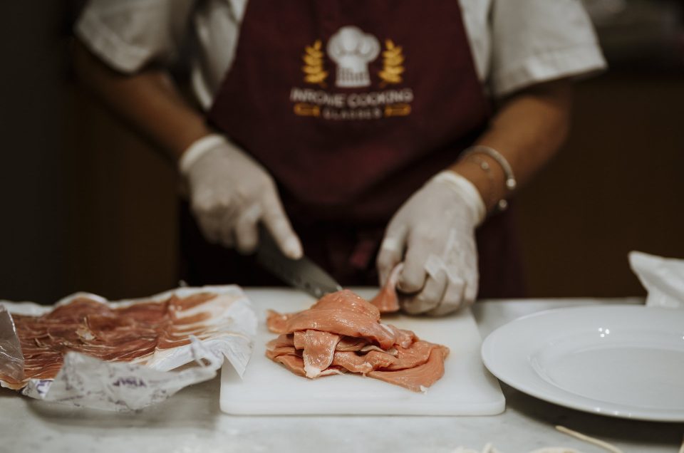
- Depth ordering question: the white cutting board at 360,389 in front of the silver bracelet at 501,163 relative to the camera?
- Yes.
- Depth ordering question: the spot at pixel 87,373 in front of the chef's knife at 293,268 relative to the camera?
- Yes.
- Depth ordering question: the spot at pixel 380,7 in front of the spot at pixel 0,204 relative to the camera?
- Yes.
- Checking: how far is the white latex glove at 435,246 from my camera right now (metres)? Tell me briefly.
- That's 1.26 m.
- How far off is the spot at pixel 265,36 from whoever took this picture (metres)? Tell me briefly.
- About 1.39 m from the camera.
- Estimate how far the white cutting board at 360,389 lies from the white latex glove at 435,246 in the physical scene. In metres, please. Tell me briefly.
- approx 0.25 m
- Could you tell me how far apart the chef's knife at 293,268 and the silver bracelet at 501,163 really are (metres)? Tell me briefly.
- About 0.27 m.
